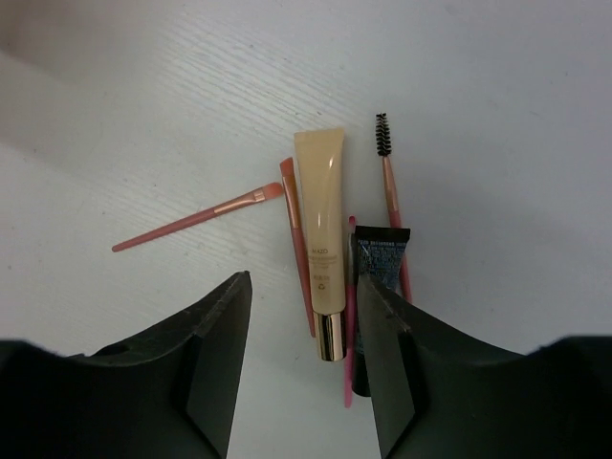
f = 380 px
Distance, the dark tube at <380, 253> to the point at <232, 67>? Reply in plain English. Straight-line distance, the dark tube at <380, 253> to the point at <232, 67>: 12.3 centimetres.
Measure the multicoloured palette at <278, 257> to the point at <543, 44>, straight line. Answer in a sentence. I can't tell, because I don't see any multicoloured palette.
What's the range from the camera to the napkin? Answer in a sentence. I can't see the napkin here.
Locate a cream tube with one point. <320, 220>
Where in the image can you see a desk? <478, 96>
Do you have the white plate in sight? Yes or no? no
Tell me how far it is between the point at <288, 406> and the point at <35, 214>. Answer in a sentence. The actual distance between the point at <288, 406> and the point at <35, 214> is close to 18.8 centimetres.
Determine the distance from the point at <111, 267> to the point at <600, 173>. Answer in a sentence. The estimated distance from the point at <600, 173> to the point at <111, 267> is 27.5 centimetres.
